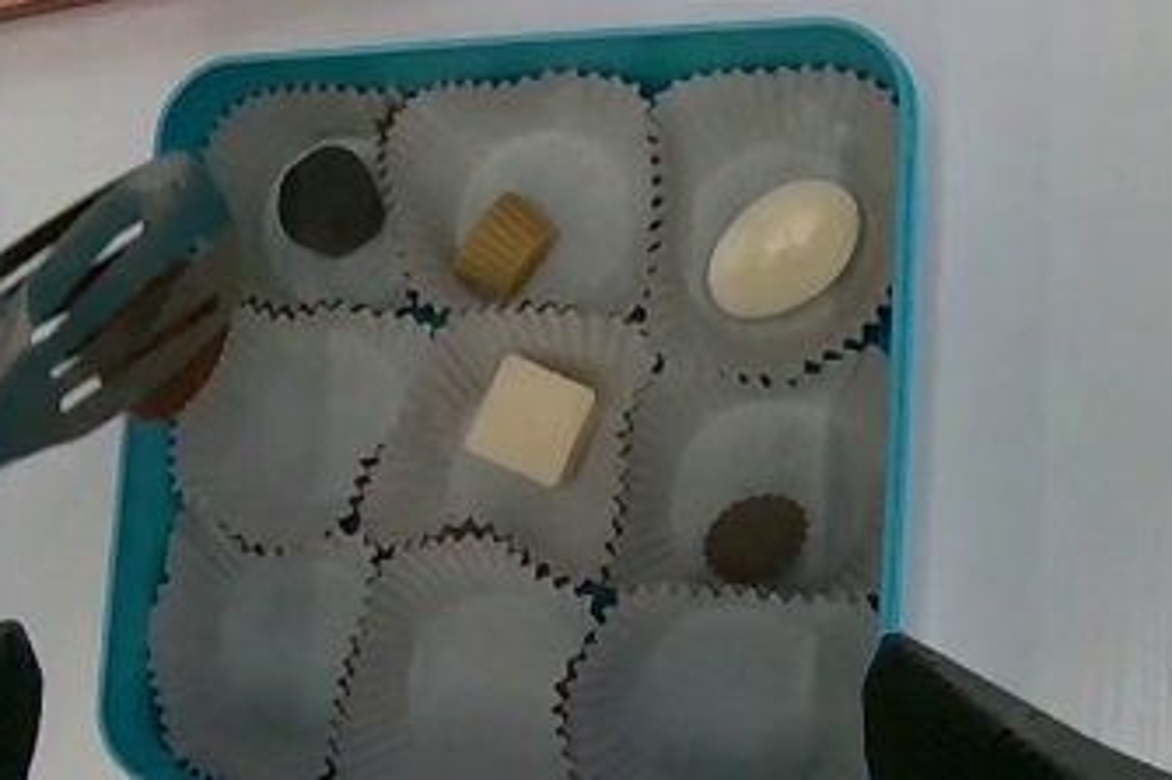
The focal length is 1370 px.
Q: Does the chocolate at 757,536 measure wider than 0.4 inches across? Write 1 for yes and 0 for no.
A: 1
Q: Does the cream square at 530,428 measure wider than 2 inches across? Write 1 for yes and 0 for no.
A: 0
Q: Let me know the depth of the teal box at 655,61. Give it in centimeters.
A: In this image, the depth of the teal box at 655,61 is roughly 32.5 centimeters.
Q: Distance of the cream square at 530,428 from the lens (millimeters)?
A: The cream square at 530,428 has a depth from the camera of 345 millimeters.
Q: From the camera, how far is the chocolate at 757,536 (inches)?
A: In this image, the depth of the chocolate at 757,536 is roughly 12.8 inches.
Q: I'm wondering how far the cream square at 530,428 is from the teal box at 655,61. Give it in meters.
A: Taking depth into account, the teal box at 655,61 and the cream square at 530,428 are 0.093 meters apart.
